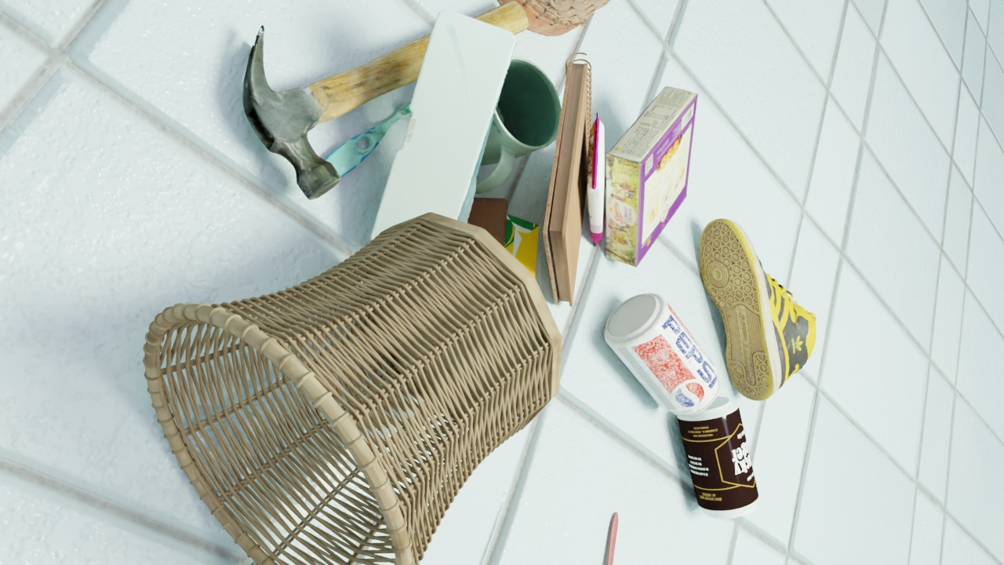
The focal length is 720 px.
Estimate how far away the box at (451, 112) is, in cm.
58.9
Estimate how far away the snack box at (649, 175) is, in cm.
80.0
